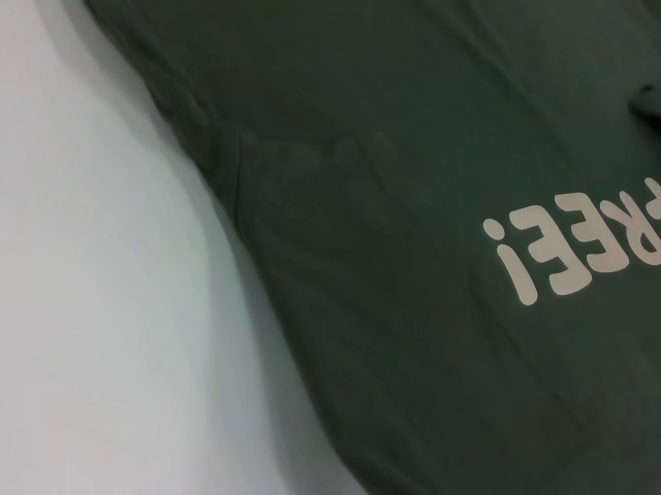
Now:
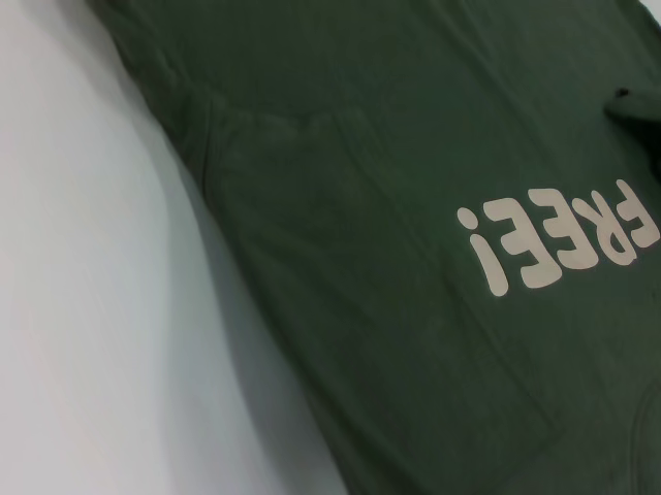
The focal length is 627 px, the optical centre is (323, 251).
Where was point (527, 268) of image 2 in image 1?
[556, 275]
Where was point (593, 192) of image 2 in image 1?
[621, 193]
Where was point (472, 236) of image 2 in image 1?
[499, 247]
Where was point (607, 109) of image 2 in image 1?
[632, 106]
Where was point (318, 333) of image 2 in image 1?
[352, 354]
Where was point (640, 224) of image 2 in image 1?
out of view
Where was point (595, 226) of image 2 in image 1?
[624, 227]
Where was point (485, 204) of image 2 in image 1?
[512, 213]
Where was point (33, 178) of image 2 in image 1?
[81, 224]
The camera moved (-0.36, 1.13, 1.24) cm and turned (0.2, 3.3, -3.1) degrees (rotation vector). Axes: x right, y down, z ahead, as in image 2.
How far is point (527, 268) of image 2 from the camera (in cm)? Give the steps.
Same point in image 1: (556, 275)
Lens distortion: small
With the camera's turn undone = (556, 275) rotated by (-0.2, -3.3, 3.1) degrees = (514, 288)
Shift in y = 288 - 268 = 20 px
Pixels from centre = 288 - 251 = 37 px
Depth = (focal length * move down - pixels from centre * move ahead) / shift = (627 * 1.13 - 37 * 1.24) / 20 = (708.51 - 45.88) / 20 = 662.63 / 20 = 33.1 cm
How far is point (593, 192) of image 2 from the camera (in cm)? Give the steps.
Same point in image 1: (621, 193)
Lens distortion: small
With the camera's turn undone = (621, 193) rotated by (-0.2, -3.3, 3.1) degrees = (580, 211)
Shift in y = 211 - 192 = 19 px
Pixels from centre = 211 - 251 = -40 px
Depth = (focal length * move down - pixels from centre * move ahead) / shift = (627 * 1.13 - (-40) * 1.24) / 19 = (708.51 - (-49.6)) / 19 = 758.11 / 19 = 39.9 cm
